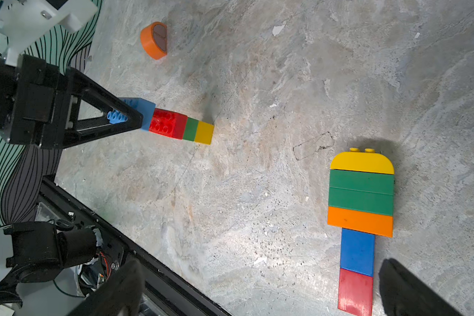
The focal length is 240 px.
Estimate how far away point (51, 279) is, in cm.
40.3
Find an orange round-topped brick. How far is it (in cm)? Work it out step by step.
Location: (155, 34)
Opposite edges: (141, 40), (166, 40)
Size in pixels = 166 − 141 = 25 px
Physical size ≈ 4.8 cm
Depth = focal length × physical size ÷ size in pixels = 240 × 4.8 ÷ 25 = 46.1 cm
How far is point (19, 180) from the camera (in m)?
0.621
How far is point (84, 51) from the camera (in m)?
0.676
